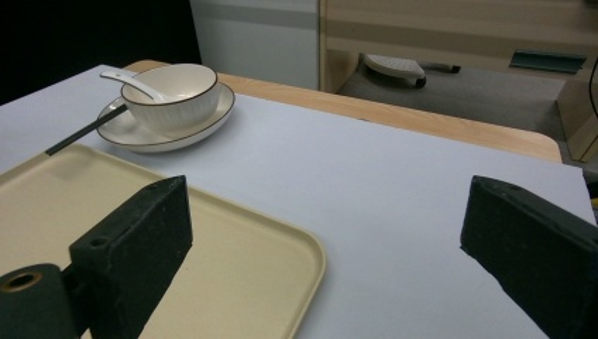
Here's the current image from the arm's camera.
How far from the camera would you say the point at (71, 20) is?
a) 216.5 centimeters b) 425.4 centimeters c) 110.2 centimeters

c)

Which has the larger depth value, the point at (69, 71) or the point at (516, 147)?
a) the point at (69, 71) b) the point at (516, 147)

a)

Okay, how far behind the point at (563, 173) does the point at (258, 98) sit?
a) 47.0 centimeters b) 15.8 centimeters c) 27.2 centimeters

b)

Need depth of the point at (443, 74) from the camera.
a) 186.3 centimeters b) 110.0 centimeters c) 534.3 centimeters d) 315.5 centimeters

a)

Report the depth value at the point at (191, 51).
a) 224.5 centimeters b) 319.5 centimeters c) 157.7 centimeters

c)

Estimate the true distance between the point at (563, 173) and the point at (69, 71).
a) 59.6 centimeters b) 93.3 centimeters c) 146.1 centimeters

c)

